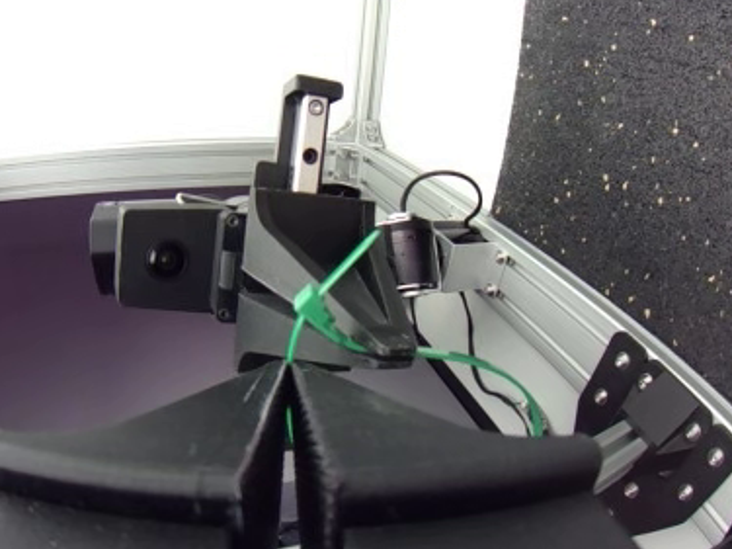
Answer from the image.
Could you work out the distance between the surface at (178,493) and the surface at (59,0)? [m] My estimate is 0.778 m.
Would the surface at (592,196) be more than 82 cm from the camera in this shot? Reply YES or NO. NO
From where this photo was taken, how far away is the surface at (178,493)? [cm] Depth: 3.5 cm.
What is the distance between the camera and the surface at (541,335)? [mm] Its depth is about 415 mm.
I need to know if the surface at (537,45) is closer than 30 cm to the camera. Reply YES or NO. NO
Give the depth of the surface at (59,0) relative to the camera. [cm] Depth: 47.6 cm.
